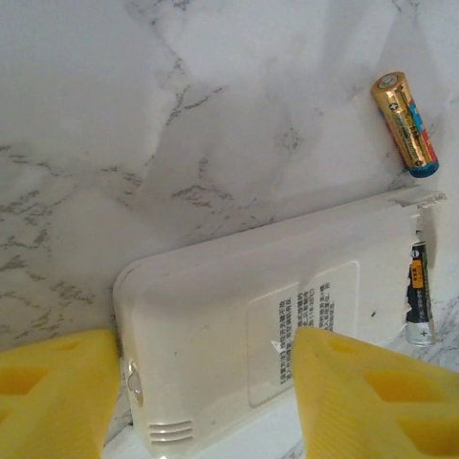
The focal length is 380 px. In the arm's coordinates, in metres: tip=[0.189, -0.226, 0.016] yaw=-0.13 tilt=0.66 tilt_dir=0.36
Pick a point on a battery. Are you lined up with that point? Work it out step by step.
Battery: at (391, 93)
Spot straight below the gripper: (204, 344)
Offset right in the image ≈ 0.070 m
Offset up in the image ≈ 0.067 m
Image right, in the arm's axes = (cos(yaw), sin(yaw)) = (cos(-0.13), sin(-0.13)) = (0.992, -0.130)
Image up, in the arm's axes = (-sin(yaw), cos(yaw)) = (0.130, 0.992)
Move = offset right · image right + offset up · image up = 0.070 · (0.992, -0.130) + 0.067 · (0.130, 0.992) = (0.078, 0.057) m
Target = tip + move = (0.189, -0.226) + (0.078, 0.057) = (0.267, -0.169) m
Distance to move = √(0.078² + 0.057²) = 0.097 m
Lined up (within 0.02 m)? 0.097 ≥ 0.02, so no
